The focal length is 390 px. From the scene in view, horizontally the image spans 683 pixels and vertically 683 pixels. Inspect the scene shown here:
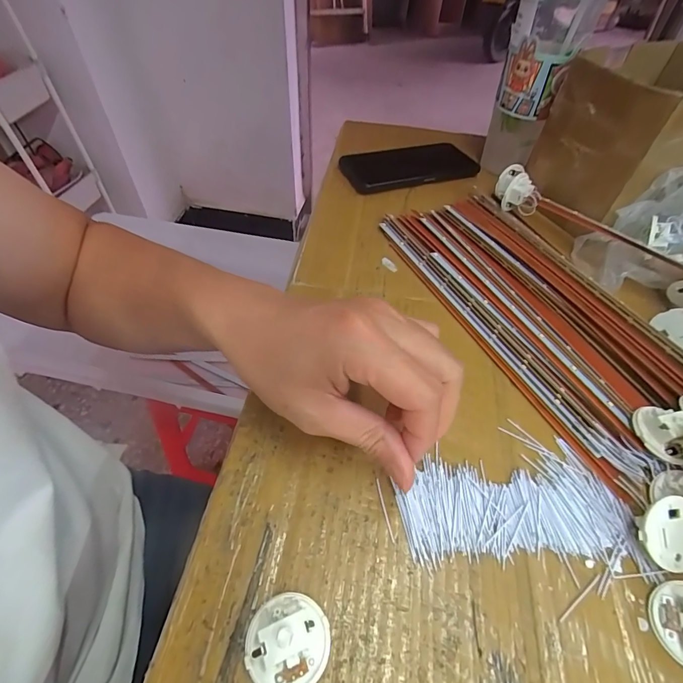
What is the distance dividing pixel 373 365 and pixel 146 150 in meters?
1.569

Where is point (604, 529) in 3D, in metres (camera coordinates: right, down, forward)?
(0.152, 0.109, 0.225)

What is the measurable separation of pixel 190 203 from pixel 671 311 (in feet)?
5.157

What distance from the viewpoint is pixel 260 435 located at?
0.832 ft

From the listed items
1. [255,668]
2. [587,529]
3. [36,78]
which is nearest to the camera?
[255,668]

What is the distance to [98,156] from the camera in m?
1.167

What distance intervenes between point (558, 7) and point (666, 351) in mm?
319

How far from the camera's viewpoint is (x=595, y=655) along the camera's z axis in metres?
0.189

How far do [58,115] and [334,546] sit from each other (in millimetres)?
1290

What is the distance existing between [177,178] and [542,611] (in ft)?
5.450

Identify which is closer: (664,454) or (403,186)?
(664,454)

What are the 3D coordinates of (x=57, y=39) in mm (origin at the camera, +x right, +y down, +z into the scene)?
(-715, -762, 980)

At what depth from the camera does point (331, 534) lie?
0.714 ft

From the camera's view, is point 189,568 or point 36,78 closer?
point 189,568

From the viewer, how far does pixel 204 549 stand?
0.688 feet

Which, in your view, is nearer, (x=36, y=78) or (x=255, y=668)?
(x=255, y=668)

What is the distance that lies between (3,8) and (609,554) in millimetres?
1368

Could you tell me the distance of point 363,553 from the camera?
0.698 ft

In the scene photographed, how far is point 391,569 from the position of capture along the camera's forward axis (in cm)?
20.9

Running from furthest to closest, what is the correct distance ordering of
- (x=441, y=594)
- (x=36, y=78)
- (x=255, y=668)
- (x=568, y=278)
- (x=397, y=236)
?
(x=36, y=78), (x=397, y=236), (x=568, y=278), (x=441, y=594), (x=255, y=668)

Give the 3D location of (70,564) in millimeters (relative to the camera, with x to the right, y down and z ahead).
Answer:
(-196, 161, 281)

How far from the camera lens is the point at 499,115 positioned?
0.440 m

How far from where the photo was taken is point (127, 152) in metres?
1.384
